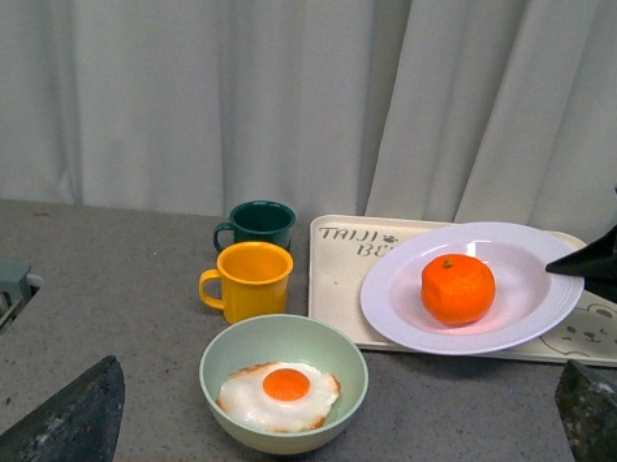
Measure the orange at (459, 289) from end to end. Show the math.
Real span ~ 7.2 cm
Edges: (422, 289), (495, 289)
Span in the image = 495 - 422 = 73 px
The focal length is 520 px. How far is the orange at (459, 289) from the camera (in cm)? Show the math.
Depth = focal length * real span / span in the image = 520 * 7.2 / 73 = 51.3 cm
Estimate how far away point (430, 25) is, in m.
0.586
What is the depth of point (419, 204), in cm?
73.0
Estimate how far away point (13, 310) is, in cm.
60.4
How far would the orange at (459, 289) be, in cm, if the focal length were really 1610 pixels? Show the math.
Depth = focal length * real span / span in the image = 1610 * 7.2 / 73 = 158.8 cm
